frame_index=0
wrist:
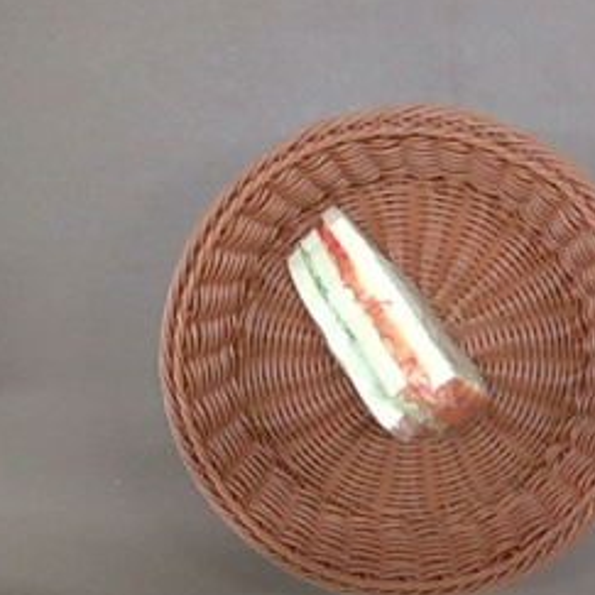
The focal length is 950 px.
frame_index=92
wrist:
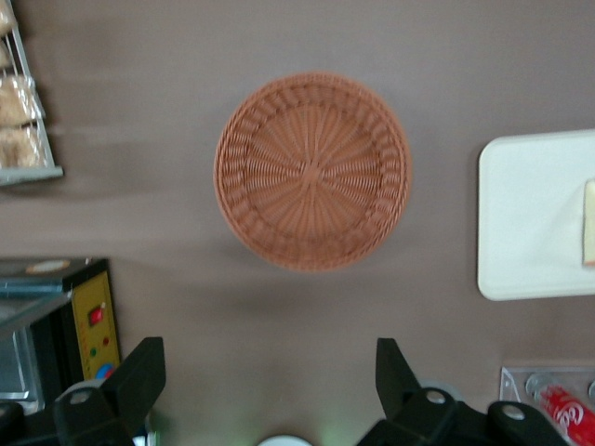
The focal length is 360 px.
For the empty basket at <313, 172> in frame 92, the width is 29.0 cm.
